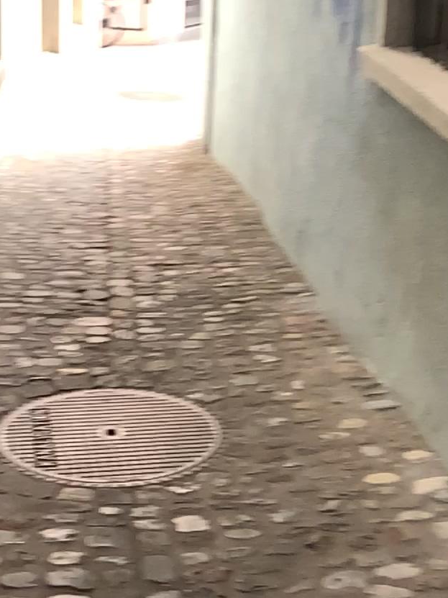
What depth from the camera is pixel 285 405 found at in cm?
384

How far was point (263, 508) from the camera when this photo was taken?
3155 mm

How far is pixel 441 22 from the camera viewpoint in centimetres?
388

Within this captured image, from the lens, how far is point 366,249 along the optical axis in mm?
4177

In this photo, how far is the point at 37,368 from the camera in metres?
4.09

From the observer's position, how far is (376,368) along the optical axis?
4.07 m

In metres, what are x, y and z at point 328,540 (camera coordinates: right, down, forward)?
(0.27, 0.61, 2.99)

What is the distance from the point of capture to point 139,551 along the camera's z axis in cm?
293

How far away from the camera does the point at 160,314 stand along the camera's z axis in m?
4.72

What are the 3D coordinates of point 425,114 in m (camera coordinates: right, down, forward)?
(0.56, -0.51, 3.12)

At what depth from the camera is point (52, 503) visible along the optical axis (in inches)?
124

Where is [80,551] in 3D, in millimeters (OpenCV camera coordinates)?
(-352, 616, 2922)
